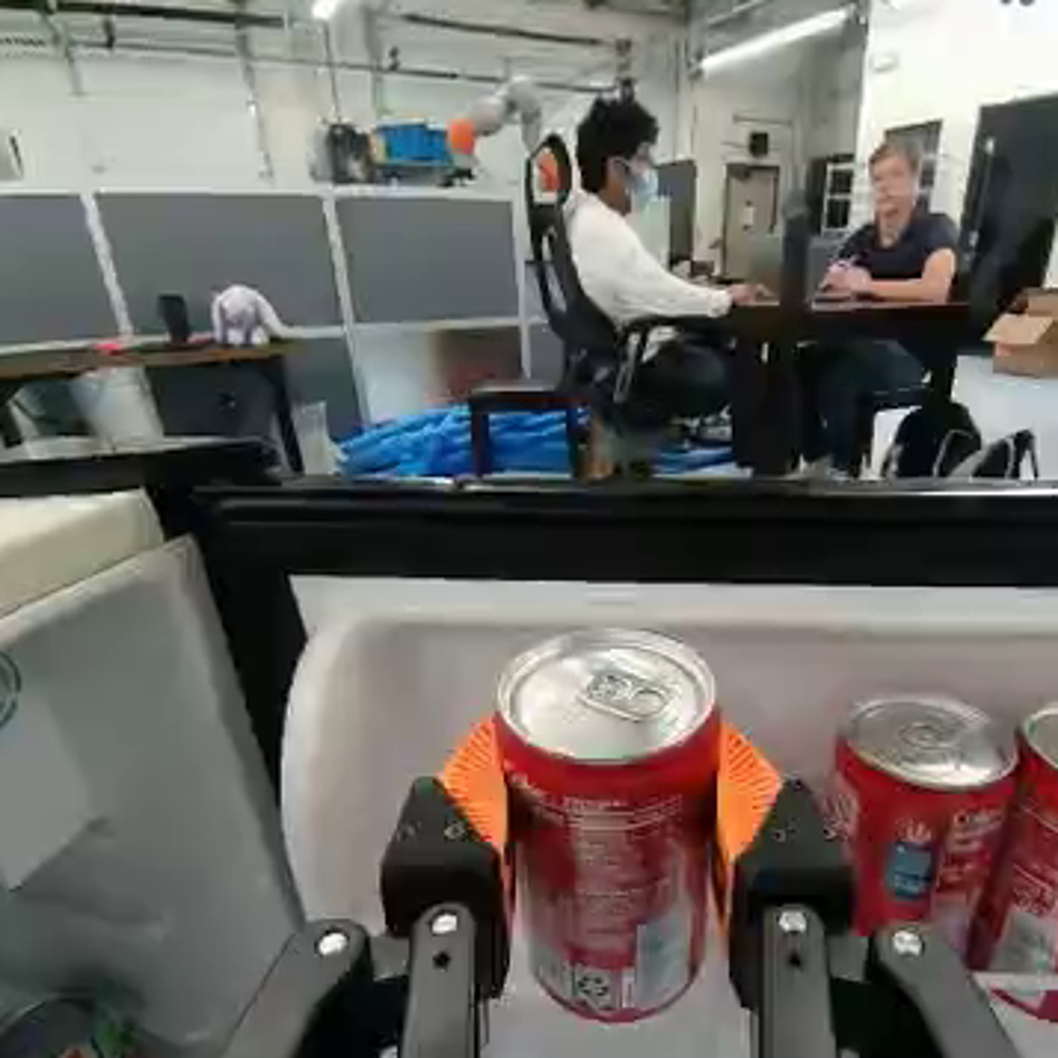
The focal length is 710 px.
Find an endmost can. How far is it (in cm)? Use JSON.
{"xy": [603, 709], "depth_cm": 16.7}
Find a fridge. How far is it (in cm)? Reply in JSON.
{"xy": [96, 730], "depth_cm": 30.6}
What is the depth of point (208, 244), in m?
2.85
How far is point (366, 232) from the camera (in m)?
3.13
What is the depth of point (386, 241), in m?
3.18
